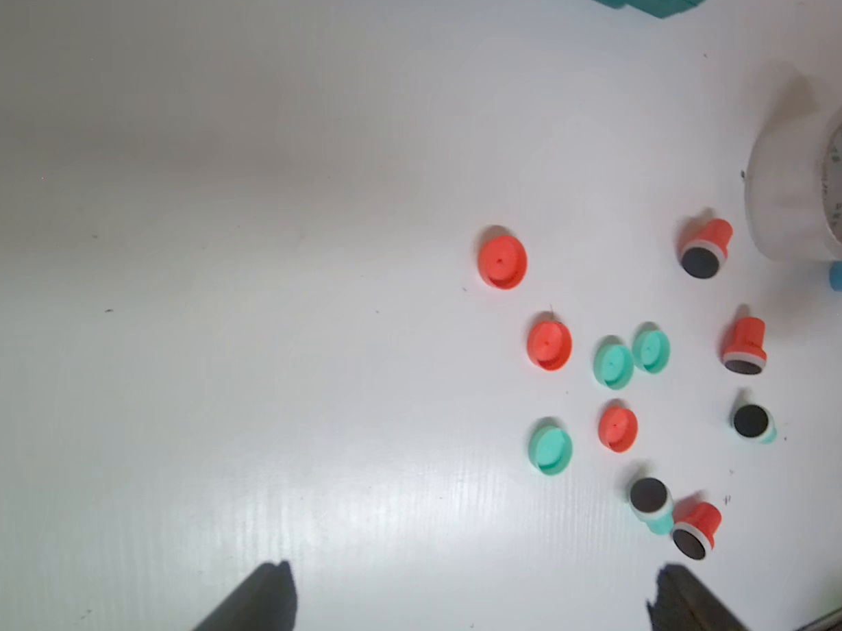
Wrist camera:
Prompt: In the camera image, the red cap seen at (500, 262) is present on which side of the tape roll seen at (820, 162): right or left?
Response: left

Prompt: Which way, left or right in the camera's view, would the tape roll seen at (820, 162) move if kicked on the side turned toward the red cap seen at (500, 262)?
Response: right

